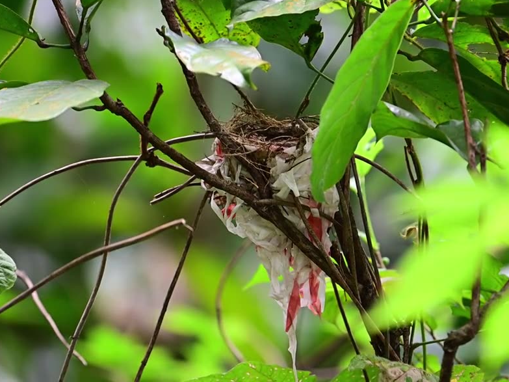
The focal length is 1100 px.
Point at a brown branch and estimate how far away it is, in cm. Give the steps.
Location: (173, 286)
Opposite edges: (136, 381), (208, 190)
Size in pixels = √((208 − 136)² + (381 − 190)²) = 204 px
Actual size ≈ 14.1 cm
Depth = focal length × actual size / size in pixels = 1100 × 14.1 / 204 = 76.0 cm
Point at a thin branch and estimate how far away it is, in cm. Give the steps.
Location: (102, 266)
Opposite edges: (60, 381), (138, 156)
Size in pixels = √((138 − 60)² + (381 − 156)²) = 238 px
Actual size ≈ 16.6 cm
Depth = focal length × actual size / size in pixels = 1100 × 16.6 / 238 = 76.7 cm
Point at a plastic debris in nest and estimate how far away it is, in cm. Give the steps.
Location: (286, 183)
Opposite edges: (251, 112), (296, 368)
Size in pixels = √((296 − 251)² + (368 − 112)²) = 260 px
Actual size ≈ 17.7 cm
Depth = focal length × actual size / size in pixels = 1100 × 17.7 / 260 = 74.9 cm
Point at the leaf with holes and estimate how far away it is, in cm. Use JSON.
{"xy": [357, 94], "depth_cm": 64.3}
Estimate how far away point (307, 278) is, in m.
0.756
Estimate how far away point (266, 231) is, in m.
0.747
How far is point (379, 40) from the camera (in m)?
0.637
